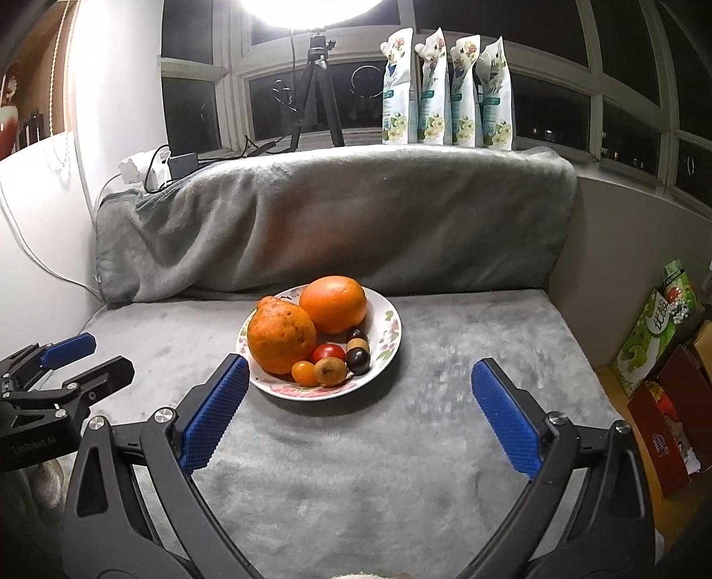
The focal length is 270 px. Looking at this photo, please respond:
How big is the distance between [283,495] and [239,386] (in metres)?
0.136

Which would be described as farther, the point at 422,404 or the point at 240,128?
the point at 240,128

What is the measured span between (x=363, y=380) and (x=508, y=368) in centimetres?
15.6

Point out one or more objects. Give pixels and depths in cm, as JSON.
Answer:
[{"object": "grey blanket-draped cushion", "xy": [334, 218], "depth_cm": 32.6}, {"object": "tripod", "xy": [327, 95], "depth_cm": 33.6}, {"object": "bumpy orange", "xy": [281, 336], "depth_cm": 23.7}, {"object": "floral plate", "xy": [392, 332], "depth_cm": 28.0}, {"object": "smooth round orange", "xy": [334, 303], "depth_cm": 28.3}]

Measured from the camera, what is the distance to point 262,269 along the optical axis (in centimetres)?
36.3

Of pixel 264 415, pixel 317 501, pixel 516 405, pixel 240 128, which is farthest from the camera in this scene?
pixel 240 128

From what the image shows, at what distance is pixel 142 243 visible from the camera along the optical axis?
1.222 ft

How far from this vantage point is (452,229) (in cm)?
32.4

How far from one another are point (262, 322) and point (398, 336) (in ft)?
0.434

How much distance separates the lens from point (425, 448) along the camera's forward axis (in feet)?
0.625

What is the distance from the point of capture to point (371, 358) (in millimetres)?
264

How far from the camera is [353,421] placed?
22.2cm

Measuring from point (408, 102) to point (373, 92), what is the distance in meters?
0.823

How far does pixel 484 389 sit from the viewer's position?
101 mm

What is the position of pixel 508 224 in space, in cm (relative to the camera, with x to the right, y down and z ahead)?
(19.3, -7.3, 31.0)

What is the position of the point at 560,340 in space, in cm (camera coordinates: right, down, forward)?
(24.6, 7.2, 26.1)

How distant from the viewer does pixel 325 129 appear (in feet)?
3.344

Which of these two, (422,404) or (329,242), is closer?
(422,404)
